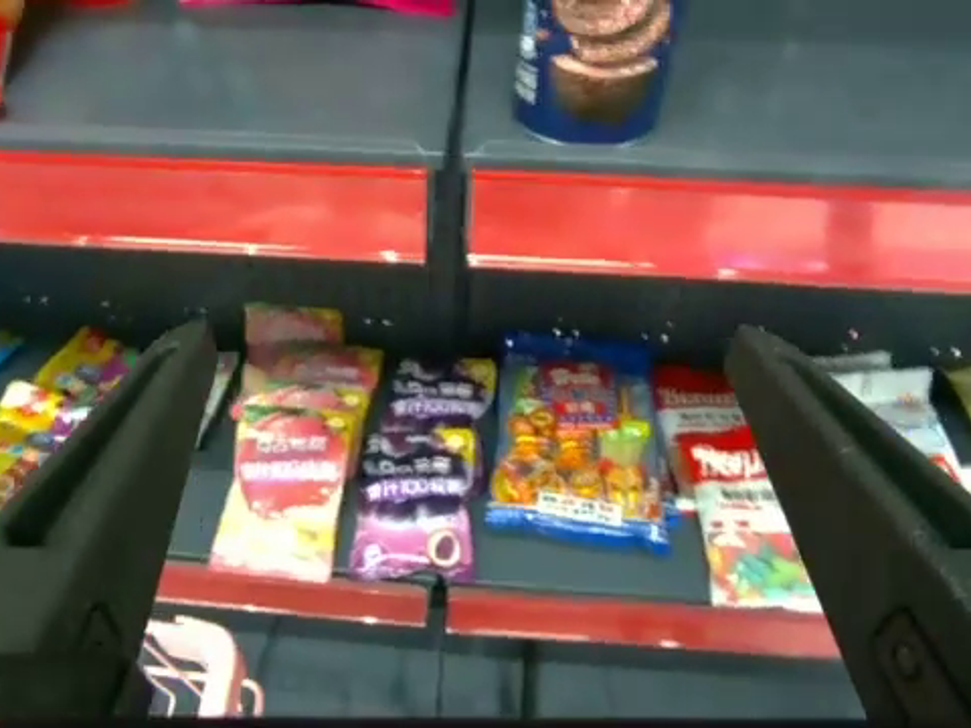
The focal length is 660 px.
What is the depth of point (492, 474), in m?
0.62
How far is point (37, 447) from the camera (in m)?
0.67
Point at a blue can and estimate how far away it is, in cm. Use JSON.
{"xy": [595, 41], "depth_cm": 24.4}
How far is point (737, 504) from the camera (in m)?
0.59
